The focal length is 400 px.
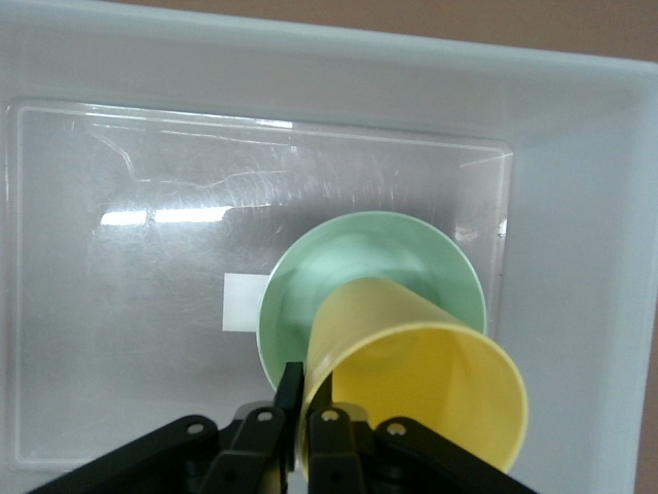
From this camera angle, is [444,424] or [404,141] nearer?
[444,424]

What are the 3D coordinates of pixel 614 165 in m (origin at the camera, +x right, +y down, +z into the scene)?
(0.128, -0.039, 0.179)

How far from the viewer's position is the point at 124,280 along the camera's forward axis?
0.236 m

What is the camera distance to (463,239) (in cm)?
25.5

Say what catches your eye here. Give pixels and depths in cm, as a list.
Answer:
- bowl (350, 262): 23.7 cm
- cup (421, 371): 19.8 cm

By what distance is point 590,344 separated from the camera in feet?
0.608

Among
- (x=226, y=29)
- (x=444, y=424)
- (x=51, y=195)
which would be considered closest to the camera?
(x=226, y=29)

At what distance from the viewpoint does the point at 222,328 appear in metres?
0.244

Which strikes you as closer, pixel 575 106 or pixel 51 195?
pixel 575 106

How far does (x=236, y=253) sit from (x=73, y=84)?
121 millimetres

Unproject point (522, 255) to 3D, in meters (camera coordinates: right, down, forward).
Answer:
(0.116, 0.003, 0.242)

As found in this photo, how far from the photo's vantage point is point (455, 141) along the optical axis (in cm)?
24.9

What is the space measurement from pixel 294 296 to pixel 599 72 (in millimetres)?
176

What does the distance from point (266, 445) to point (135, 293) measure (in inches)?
6.69

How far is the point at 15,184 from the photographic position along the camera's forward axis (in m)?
0.226

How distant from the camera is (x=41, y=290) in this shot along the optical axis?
232 mm

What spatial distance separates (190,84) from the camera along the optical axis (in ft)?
0.632

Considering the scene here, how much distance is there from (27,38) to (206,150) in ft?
0.309
